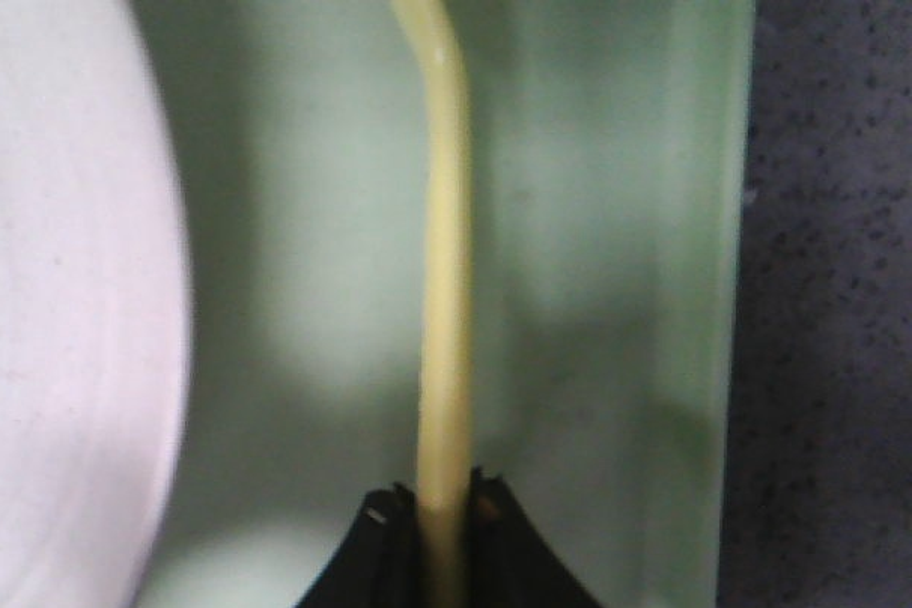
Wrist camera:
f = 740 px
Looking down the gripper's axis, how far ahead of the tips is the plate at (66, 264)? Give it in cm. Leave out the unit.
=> 2.1
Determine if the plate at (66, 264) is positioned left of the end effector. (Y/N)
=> Y
